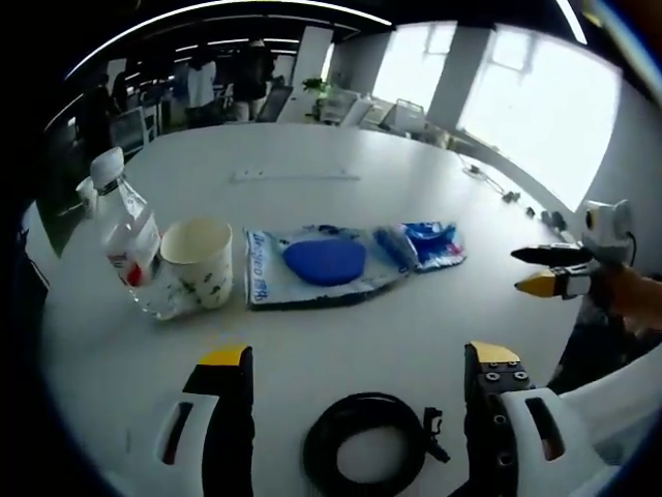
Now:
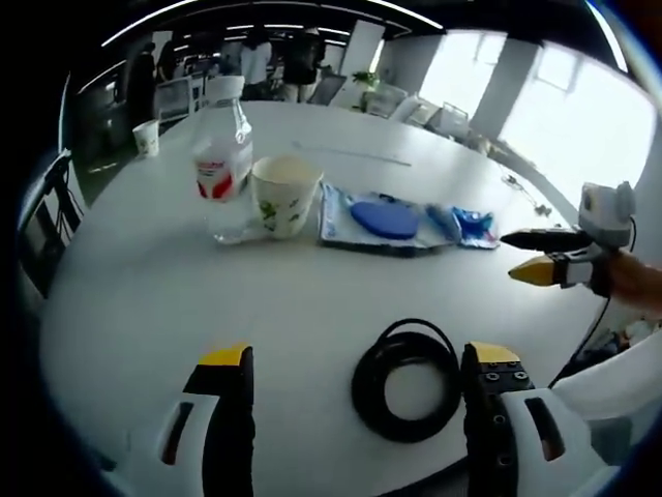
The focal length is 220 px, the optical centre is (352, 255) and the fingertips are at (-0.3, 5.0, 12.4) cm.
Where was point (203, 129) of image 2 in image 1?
[102, 218]
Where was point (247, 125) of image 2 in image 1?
[138, 205]
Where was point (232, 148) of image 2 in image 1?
[128, 236]
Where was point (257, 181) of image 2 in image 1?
[166, 261]
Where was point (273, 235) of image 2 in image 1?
[203, 306]
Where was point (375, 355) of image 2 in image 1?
[323, 428]
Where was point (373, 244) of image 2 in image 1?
[309, 300]
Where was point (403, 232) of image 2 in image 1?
[347, 273]
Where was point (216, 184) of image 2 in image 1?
[128, 274]
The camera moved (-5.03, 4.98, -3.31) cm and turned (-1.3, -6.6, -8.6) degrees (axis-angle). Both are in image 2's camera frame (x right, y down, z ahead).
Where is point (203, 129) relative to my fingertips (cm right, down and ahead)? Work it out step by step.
Same point in image 1: (102, 218)
Lens distortion: too large to triangulate
Depth: about 13.2 cm
Right of the camera: about -12.7 cm
Down from the camera: about -10.7 cm
Offset = (right, down, depth) - fingertips = (-12.7, -10.7, 13.2) - (-0.3, 5.0, 12.4) = (-12.4, -15.7, 0.8) cm
If I closed now, would that point be between the fingertips? no
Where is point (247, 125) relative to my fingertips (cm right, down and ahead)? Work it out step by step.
Same point in image 1: (138, 205)
Lens distortion: too large to triangulate
Depth: about 16.0 cm
Right of the camera: about -9.6 cm
Down from the camera: about -11.9 cm
Offset = (right, down, depth) - fingertips = (-9.6, -11.9, 16.0) - (-0.3, 5.0, 12.4) = (-9.3, -16.9, 3.6) cm
If I closed now, would that point be between the fingertips? no
